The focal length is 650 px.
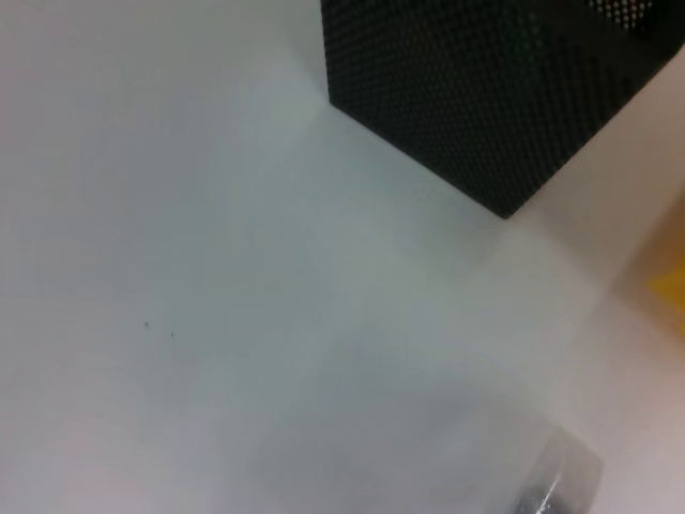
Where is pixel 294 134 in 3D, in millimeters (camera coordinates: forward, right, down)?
(213, -18, -41)

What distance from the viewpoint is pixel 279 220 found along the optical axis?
0.208m

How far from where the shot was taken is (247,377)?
200 mm

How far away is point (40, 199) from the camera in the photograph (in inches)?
8.25

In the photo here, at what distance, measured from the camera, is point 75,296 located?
0.204 metres

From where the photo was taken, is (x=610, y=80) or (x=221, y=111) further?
(x=221, y=111)

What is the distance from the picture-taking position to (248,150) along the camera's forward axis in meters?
0.212

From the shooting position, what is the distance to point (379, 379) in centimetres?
19.9

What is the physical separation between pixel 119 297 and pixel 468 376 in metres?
0.111

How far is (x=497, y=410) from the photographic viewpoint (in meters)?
0.198

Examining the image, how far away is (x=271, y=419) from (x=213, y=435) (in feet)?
0.059

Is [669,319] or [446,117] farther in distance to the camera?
[669,319]

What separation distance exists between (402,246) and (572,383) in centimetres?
6.6

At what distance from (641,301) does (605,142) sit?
0.052 metres

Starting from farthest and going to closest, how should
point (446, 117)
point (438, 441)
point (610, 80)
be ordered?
point (438, 441) → point (446, 117) → point (610, 80)

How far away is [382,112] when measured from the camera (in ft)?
0.636

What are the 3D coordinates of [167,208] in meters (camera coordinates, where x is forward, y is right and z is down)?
(0.209, -0.059, -0.016)

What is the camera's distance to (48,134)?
21.3 cm

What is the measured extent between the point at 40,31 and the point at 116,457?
0.142m

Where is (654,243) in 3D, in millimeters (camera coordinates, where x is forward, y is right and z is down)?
(206, 96, -5)

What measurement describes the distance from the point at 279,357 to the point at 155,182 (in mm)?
69

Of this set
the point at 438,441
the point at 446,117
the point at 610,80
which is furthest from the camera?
the point at 438,441
